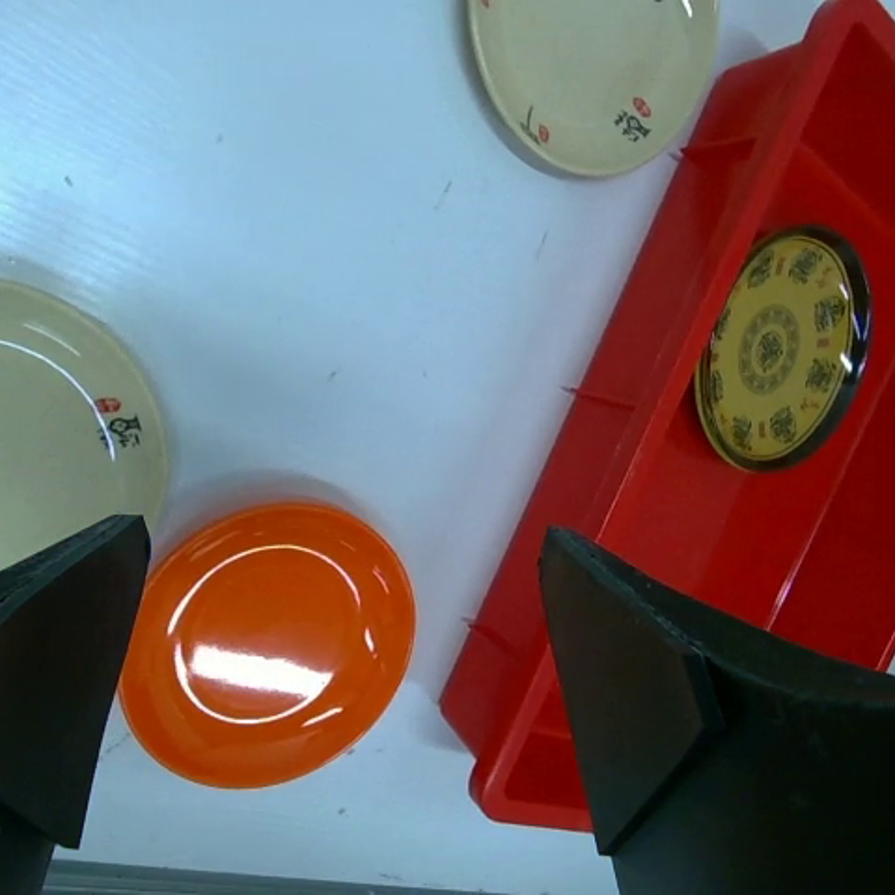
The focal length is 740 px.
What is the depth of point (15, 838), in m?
0.097
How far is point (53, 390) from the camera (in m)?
0.300
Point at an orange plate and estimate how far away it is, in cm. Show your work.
Position in the image: (269, 651)
Endpoints: (233, 787), (307, 504)
Size in pixels = √((307 - 233)² + (787 - 504)²) = 293 px
Real size ≈ 15.0 cm
Distance from the camera = focal length × real size / size in pixels = 740 × 15.0 / 293 = 37.9 cm
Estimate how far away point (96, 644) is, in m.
0.124
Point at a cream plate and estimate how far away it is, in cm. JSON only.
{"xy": [597, 82], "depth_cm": 37.3}
